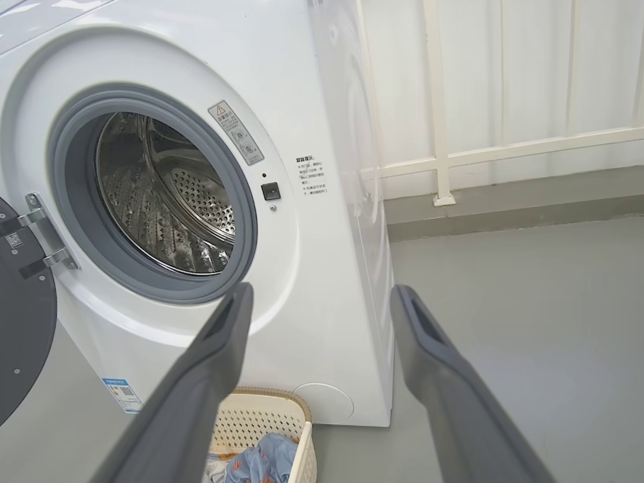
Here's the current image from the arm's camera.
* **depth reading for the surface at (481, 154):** 1.093 m
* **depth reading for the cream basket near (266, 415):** 0.570 m
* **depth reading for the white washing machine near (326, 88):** 0.355 m
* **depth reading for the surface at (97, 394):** 0.822 m
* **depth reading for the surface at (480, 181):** 1.260 m
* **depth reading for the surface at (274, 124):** 0.372 m
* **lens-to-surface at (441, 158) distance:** 1.112 m
